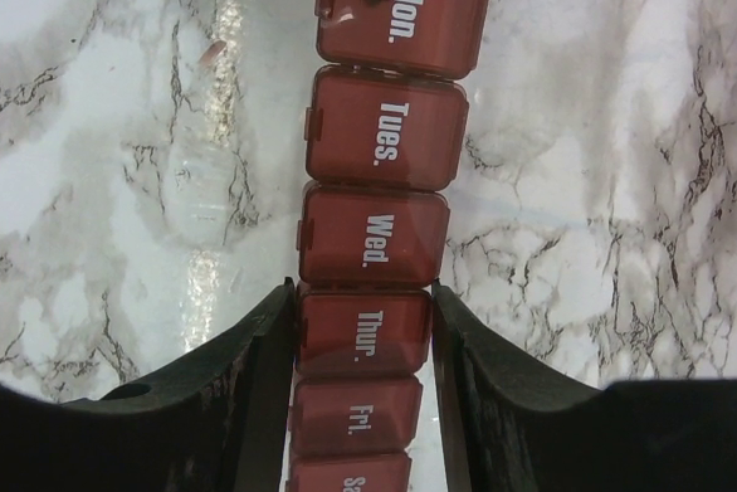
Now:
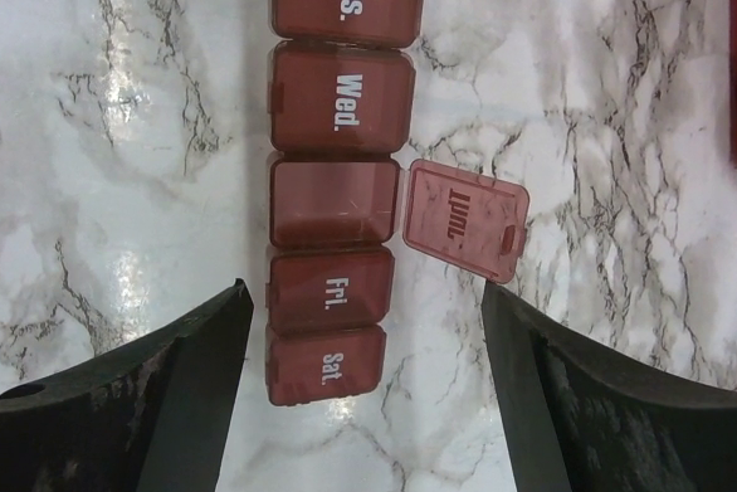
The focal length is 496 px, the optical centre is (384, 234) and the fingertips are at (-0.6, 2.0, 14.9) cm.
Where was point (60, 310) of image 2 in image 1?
[98, 353]
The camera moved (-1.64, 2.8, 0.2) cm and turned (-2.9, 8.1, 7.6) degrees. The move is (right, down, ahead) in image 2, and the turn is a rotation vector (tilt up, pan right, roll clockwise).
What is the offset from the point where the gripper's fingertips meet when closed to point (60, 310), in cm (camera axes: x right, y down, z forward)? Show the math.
Same point in image 1: (98, 353)
Lens distortion: small
With the camera's turn undone = (98, 353) rotated by (2.9, -8.1, -7.6) degrees = (20, 381)
Parallax in y = 381 - 310 = 71 px
Pixels from centre = 381 - 234 = 147 px
Depth = (focal length · move down - pixels from centre · move ahead) / parallax = (496 · 2.8 - 147 · 0.2) / 71 = (1388.8 - 29.4) / 71 = 1359.4 / 71 = 19.1 cm
Right of the camera ≈ -12.6 cm
Down from the camera ≈ 3.0 cm
From the fingertips = (right, down, depth) - fingertips = (-12.6, 3.0, 19.1) - (-0.6, 2.0, 14.9) = (-12.0, 1.0, 4.2) cm
Would closing now pinch that exact spot? no
